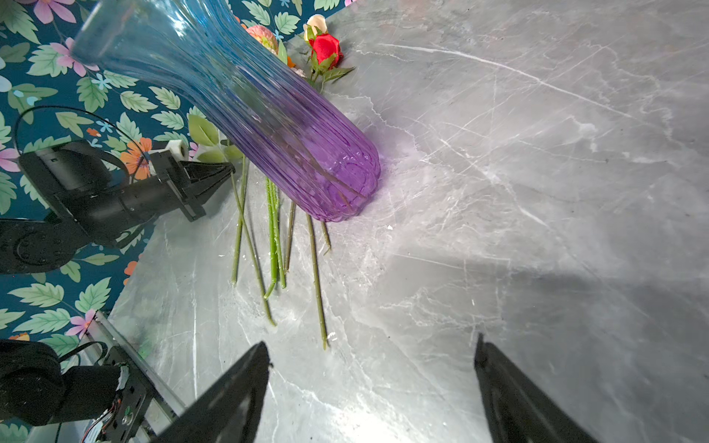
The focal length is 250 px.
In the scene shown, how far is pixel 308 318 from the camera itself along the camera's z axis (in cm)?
26.0

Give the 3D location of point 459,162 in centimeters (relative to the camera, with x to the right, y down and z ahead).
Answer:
(8.5, -4.7, 24.1)

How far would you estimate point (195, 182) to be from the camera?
0.398 meters

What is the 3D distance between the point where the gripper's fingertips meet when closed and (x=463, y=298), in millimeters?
122

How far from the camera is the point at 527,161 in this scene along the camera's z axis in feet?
0.683

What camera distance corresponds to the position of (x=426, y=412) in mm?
176

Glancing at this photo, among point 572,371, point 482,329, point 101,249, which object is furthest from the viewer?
point 101,249

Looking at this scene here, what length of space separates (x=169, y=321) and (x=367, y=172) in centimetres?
41.1

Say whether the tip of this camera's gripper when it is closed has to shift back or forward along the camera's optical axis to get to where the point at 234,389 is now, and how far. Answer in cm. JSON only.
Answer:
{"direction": "back", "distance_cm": 1.8}

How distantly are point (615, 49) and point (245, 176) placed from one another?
51.4 centimetres

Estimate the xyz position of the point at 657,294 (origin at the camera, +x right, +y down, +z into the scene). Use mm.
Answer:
(163, 43, 141)

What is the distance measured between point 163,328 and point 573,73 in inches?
24.58

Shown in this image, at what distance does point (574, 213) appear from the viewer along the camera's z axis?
177mm

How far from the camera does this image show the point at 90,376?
0.346 meters

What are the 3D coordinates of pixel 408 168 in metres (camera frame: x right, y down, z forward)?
(0.041, -0.046, 0.271)

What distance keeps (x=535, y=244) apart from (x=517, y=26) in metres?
0.236

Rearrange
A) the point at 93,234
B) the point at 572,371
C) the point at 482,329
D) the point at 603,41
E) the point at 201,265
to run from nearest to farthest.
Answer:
the point at 572,371 < the point at 482,329 < the point at 603,41 < the point at 93,234 < the point at 201,265

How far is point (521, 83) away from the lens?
0.241 metres

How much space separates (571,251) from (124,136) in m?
0.905

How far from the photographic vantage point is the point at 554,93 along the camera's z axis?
0.219 metres

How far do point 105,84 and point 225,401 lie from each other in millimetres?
862

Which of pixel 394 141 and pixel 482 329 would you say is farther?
pixel 394 141

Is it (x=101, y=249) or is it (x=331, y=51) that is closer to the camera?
(x=331, y=51)

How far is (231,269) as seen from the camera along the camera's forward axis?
14.53 inches

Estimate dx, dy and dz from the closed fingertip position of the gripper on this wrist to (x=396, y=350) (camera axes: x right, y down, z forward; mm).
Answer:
(21, 54, 108)

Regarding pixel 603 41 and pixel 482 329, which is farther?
pixel 603 41

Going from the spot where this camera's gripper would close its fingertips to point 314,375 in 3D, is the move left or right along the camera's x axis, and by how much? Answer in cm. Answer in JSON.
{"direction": "left", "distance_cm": 5.2}
